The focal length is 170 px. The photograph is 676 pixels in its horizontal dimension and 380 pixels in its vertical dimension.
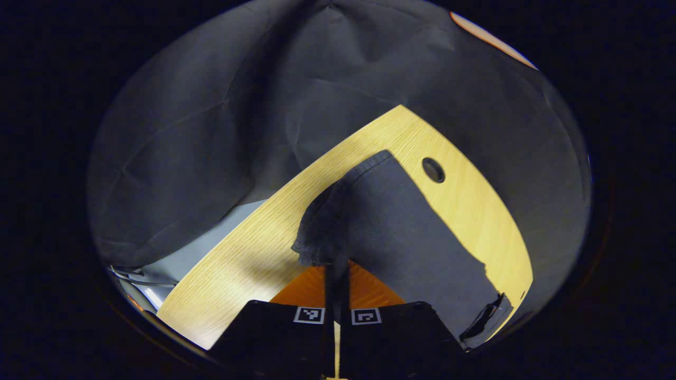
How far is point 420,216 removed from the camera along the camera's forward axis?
23.1cm

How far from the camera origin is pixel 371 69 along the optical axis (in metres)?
0.326

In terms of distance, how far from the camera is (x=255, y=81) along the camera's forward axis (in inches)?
12.22

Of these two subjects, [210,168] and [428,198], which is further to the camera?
[210,168]

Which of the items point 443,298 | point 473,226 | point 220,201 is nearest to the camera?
point 443,298

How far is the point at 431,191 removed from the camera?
0.867 feet

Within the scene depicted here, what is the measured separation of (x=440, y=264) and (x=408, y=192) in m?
0.140

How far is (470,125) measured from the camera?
281mm

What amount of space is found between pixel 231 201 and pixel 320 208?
849 millimetres

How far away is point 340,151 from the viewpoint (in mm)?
255

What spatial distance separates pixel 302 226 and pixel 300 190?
0.057 m

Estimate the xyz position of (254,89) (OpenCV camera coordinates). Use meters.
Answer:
(-0.225, -0.330, 0.338)

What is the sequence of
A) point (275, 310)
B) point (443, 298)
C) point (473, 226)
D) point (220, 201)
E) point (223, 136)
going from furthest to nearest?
point (220, 201), point (223, 136), point (473, 226), point (443, 298), point (275, 310)

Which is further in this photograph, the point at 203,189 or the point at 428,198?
the point at 203,189

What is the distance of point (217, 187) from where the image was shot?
608mm

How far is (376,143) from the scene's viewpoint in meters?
0.281

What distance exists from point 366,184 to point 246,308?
209mm

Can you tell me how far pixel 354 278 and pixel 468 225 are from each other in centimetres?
28.4

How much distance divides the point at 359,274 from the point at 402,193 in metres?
0.161

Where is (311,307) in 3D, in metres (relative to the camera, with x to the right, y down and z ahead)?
(-0.014, 0.068, 0.072)

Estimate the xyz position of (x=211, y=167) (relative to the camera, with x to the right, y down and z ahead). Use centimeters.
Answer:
(-44.8, -11.5, 47.8)

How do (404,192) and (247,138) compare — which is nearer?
(404,192)

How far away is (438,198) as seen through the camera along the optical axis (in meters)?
0.262
